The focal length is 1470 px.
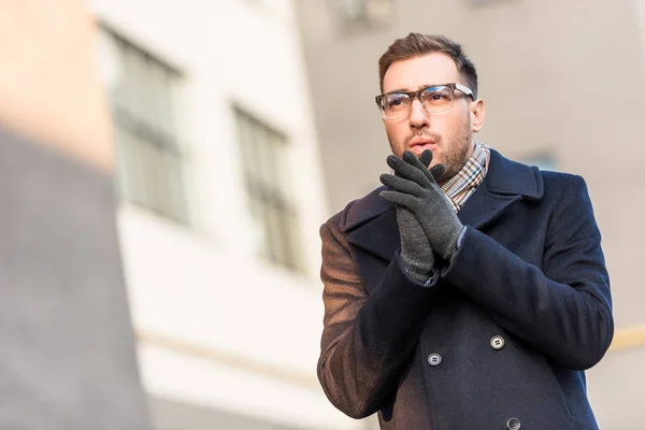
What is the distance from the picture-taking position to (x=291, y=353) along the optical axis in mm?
18109

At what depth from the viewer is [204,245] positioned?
16.5 meters

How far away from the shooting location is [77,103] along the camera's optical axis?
12453mm

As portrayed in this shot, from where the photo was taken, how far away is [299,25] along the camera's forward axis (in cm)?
2420

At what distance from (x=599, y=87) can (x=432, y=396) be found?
19.7m

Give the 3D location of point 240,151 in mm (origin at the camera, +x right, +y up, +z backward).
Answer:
(-1019, 792, -18203)

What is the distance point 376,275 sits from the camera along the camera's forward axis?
3.49 meters

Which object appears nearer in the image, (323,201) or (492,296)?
(492,296)

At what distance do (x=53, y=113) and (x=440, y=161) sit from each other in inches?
355

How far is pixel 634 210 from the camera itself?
22031mm

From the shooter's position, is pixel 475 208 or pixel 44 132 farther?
pixel 44 132

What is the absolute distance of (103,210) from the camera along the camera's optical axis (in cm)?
1276

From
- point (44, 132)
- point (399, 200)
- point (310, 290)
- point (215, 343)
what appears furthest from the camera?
point (310, 290)

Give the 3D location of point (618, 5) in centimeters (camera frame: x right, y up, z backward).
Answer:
(455, 321, -2258)

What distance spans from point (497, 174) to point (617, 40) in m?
19.6

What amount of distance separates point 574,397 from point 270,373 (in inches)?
554

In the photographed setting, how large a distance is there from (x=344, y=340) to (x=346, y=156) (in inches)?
814

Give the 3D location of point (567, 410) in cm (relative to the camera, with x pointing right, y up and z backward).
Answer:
(54, -43, -323)

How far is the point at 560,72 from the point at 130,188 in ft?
31.3

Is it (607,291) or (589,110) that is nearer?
(607,291)

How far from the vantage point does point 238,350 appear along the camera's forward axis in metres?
16.5

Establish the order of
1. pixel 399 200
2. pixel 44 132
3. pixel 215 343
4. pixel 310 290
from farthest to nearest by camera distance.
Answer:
1. pixel 310 290
2. pixel 215 343
3. pixel 44 132
4. pixel 399 200

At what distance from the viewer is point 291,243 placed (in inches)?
769
